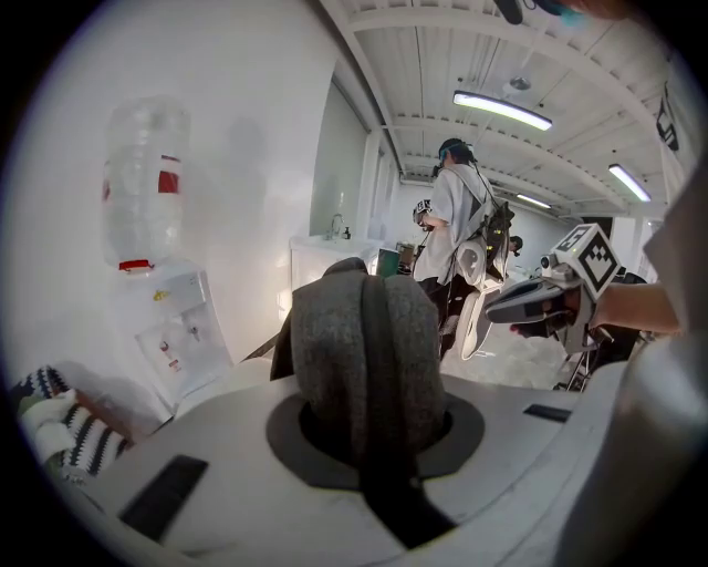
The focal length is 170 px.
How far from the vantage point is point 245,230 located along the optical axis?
0.778 metres

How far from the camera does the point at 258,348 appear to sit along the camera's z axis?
1.009m

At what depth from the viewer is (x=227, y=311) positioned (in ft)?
2.477

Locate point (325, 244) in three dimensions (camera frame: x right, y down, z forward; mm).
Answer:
(-299, -267, 1312)

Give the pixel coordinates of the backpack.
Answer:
(363,338)

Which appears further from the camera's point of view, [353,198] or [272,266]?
[353,198]

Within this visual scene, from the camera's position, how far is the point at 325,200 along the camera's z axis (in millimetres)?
1670

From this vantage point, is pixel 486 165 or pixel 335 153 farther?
pixel 486 165

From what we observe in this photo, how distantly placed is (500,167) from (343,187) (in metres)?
3.892

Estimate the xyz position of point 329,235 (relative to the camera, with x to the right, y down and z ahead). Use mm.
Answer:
(-318, -395, 1528)

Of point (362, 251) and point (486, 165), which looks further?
point (486, 165)

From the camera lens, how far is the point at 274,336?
116.6 cm

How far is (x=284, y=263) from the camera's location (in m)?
1.146

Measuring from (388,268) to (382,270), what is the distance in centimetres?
11.0

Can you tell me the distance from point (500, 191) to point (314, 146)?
5.031 m

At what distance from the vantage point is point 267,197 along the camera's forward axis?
33.86 inches

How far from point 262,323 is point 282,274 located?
1.251 feet

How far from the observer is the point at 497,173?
122.80 inches
